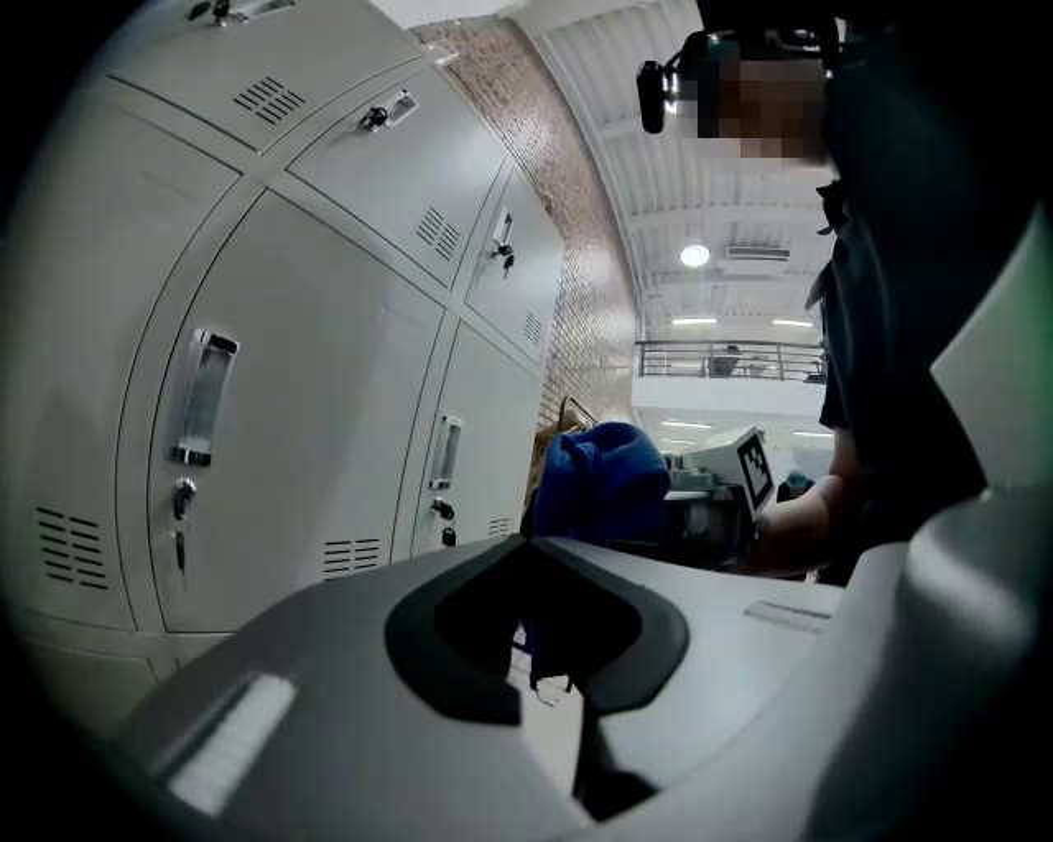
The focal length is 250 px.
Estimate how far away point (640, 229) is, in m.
3.571
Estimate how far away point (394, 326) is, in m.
0.266
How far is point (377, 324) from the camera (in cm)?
24.7
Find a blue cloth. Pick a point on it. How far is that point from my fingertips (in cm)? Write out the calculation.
Where the fingertips would meet: at (543, 533), depth ≈ 11.0 cm
Blue cloth: at (604, 477), depth ≈ 11.9 cm
Forward = object depth - fingertip depth = 11.9 - 11.0 = 0.9 cm
Right of the fingertips ≈ 3.1 cm
Down from the fingertips ≈ -2.4 cm
Total distance = √(forward² + right² + down²) = √(0.9² + 3.1² + (-2.4)²) = 4.0 cm
